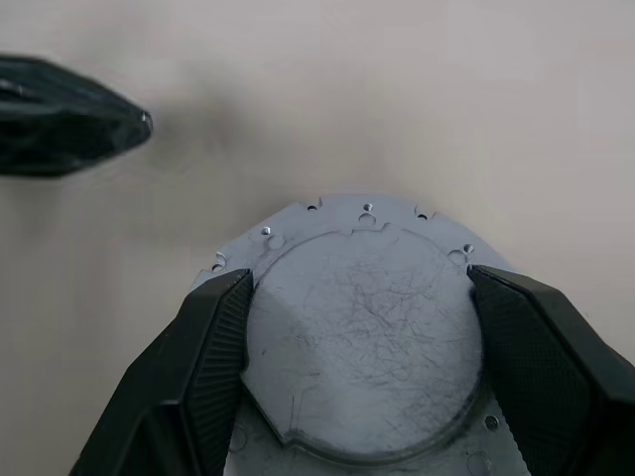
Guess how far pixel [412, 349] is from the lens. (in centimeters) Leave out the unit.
8.6
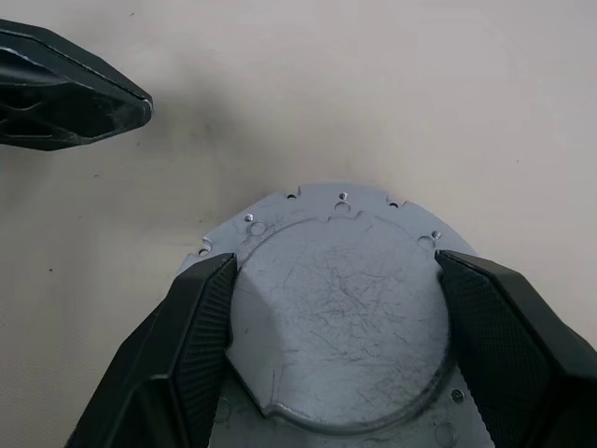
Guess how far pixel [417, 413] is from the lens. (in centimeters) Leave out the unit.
7.9
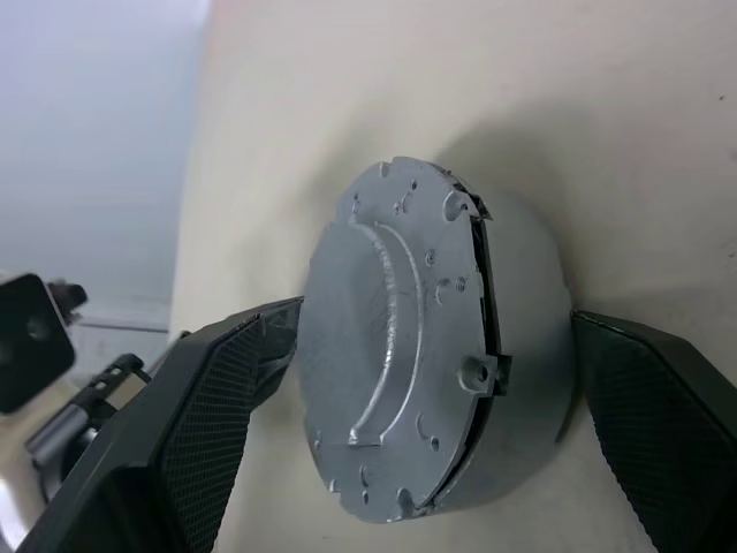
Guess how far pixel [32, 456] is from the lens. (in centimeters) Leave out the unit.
14.2
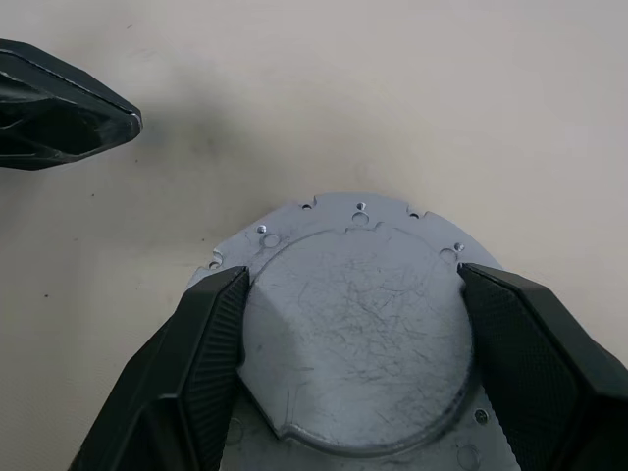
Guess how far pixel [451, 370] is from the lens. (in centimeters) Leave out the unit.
8.4
